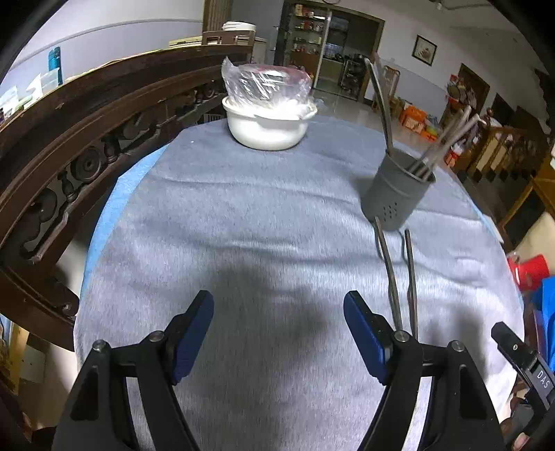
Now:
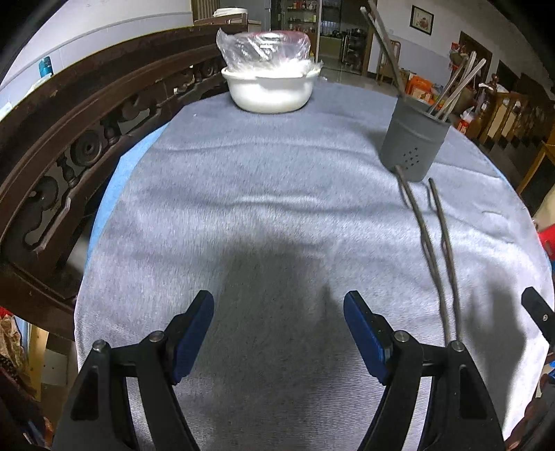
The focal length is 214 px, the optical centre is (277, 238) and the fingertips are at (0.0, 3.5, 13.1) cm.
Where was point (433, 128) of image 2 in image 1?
[413, 186]
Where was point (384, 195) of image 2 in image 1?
[360, 246]
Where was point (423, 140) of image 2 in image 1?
[403, 197]
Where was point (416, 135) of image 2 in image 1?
[396, 192]
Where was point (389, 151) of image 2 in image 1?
[370, 203]
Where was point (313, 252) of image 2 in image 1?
[290, 298]
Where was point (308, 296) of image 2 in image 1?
[283, 336]
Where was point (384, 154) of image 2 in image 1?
[366, 204]
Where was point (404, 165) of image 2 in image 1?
[382, 217]
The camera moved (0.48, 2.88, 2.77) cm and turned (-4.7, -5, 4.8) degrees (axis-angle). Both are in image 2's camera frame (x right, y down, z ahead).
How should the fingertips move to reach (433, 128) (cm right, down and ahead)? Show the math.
In image 1: (413, 186)
Lens distortion: too large to triangulate
Depth by eye ≈ 16.7 cm
Right of the camera ≈ 17.5 cm
Down from the camera ≈ -12.3 cm
From the fingertips = (right, down, depth) - fingertips = (17.5, -12.3, 16.7) - (0.0, 3.5, 13.1) = (17.5, -15.8, 3.6) cm
Is that point where the fingertips would close? no
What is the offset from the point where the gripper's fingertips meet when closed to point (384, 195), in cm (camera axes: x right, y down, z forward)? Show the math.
In image 1: (360, 246)
Lens distortion: too large to triangulate
Depth by eye ≈ 21.9 cm
Right of the camera ≈ 12.2 cm
Down from the camera ≈ -4.8 cm
From the fingertips = (right, down, depth) - fingertips = (12.2, -4.8, 21.9) - (0.0, 3.5, 13.1) = (12.2, -8.3, 8.8) cm
Is that point where the fingertips would close? no
